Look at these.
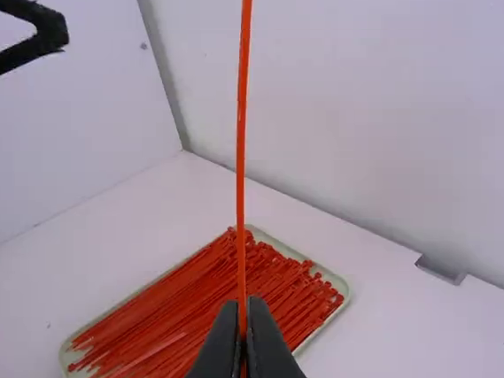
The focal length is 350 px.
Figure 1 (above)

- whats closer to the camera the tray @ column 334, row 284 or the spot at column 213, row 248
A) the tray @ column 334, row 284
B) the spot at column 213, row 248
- A)
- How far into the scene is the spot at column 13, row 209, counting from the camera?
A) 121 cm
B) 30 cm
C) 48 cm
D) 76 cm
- D)
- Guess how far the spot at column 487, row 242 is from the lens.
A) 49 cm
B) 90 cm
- A)
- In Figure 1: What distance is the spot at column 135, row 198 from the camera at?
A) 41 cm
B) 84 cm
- B)
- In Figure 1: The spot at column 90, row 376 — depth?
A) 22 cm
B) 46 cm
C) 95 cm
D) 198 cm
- B)
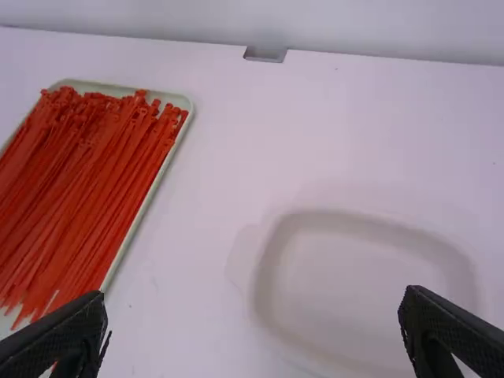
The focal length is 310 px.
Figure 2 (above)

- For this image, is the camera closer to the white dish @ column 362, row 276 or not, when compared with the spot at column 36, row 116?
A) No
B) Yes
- B)
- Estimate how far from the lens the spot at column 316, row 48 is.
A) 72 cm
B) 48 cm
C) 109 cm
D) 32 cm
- B)
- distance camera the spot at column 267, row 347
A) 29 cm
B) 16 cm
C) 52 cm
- A)
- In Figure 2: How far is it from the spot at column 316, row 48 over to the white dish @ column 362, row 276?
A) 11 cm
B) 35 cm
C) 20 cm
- B)
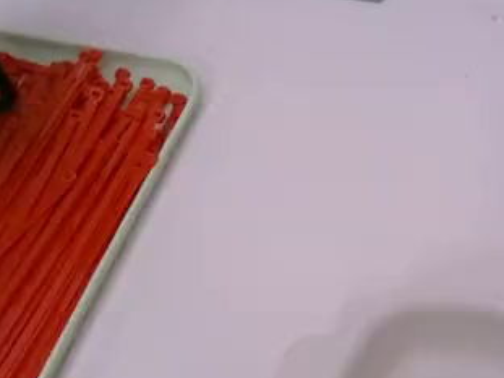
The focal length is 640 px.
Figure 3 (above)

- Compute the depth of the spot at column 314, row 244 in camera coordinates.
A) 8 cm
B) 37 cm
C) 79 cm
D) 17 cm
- B)
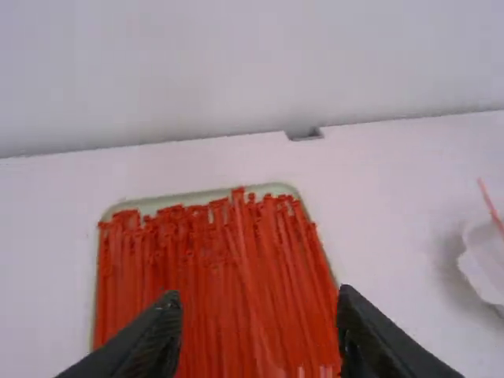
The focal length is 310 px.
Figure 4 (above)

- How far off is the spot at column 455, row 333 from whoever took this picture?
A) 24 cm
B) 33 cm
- B)
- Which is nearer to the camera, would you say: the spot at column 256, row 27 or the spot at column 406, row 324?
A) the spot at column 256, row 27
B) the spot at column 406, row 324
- B)
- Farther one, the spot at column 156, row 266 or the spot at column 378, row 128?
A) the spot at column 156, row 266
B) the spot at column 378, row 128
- B)
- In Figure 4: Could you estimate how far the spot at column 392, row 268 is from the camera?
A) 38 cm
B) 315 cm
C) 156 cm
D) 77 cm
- A)
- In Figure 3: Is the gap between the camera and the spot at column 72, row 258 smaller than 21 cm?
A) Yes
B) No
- B)
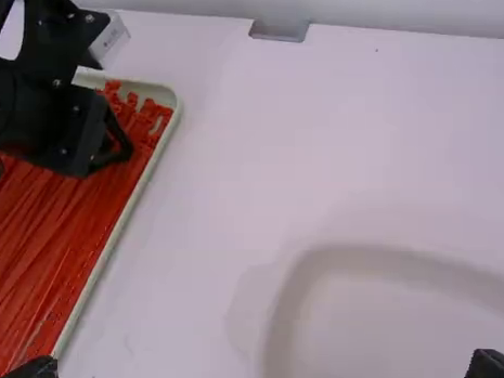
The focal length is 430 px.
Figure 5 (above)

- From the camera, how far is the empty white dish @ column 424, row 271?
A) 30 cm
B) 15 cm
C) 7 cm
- A)
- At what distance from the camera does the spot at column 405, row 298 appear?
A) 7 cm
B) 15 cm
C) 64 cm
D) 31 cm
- D)
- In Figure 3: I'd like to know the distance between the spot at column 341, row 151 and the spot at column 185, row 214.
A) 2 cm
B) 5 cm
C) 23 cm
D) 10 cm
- D)
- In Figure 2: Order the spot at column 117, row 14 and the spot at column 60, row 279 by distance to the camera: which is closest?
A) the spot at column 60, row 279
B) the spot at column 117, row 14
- A)
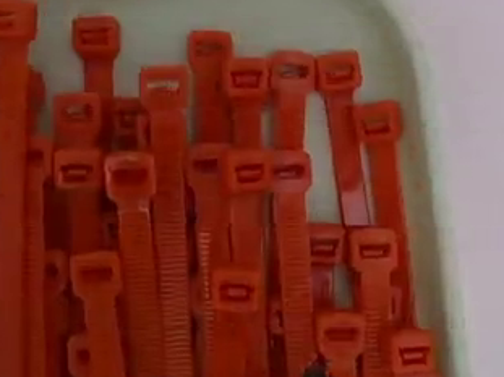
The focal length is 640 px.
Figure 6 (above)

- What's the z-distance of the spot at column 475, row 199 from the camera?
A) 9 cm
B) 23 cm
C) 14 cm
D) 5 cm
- C)
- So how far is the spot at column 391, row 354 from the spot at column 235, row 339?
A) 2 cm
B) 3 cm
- B)
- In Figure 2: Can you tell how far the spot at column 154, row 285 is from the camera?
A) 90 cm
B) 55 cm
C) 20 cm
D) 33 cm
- D)
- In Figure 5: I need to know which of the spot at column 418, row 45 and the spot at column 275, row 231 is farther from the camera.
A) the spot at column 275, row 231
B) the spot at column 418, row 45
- B)
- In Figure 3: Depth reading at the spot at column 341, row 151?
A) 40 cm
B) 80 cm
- A)
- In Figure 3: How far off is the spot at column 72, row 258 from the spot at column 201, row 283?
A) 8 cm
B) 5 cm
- A)
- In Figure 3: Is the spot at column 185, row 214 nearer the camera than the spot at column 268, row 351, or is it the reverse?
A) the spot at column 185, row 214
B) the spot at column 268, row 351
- B)
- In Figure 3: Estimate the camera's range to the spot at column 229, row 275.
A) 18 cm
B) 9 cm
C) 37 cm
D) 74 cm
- C)
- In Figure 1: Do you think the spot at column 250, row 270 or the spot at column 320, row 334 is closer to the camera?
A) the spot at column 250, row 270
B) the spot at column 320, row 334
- B)
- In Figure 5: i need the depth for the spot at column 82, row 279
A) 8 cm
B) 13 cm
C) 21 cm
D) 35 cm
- D)
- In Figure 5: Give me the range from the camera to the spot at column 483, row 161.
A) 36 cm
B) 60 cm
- A)
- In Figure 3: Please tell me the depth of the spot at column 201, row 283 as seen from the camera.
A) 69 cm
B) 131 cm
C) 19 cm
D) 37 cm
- D)
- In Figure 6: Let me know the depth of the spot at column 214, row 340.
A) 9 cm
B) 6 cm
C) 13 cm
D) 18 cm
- C)
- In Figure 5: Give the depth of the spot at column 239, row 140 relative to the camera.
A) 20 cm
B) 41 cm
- B)
